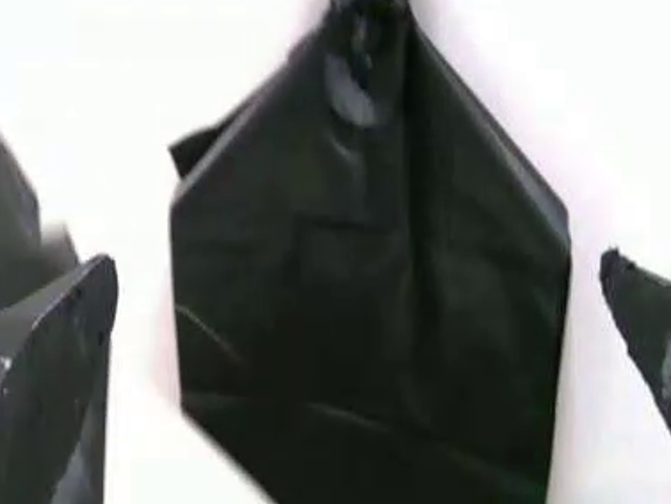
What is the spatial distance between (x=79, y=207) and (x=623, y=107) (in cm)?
45.5

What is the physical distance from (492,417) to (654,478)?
12.3 centimetres

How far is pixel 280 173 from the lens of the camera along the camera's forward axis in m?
0.438

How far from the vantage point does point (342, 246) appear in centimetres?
43.1

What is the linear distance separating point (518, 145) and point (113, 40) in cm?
33.5

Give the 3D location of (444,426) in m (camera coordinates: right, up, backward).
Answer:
(0.078, -0.096, -0.429)

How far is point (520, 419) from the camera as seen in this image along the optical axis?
407mm

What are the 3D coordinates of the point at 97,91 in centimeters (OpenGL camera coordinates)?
(-21.3, 10.6, -49.7)

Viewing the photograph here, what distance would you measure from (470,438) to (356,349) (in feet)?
0.314

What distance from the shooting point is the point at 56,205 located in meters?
0.538

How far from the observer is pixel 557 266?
380 mm

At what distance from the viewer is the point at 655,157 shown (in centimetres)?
38.2

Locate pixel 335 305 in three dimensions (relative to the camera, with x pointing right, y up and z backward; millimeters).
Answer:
(-2, -31, -442)

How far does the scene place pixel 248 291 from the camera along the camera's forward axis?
0.464 m

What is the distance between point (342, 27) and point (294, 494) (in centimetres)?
28.9

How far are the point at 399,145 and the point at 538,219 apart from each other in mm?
98

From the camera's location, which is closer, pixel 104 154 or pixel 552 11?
pixel 552 11

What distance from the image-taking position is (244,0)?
44.3 centimetres

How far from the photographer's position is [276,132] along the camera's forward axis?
0.434 metres
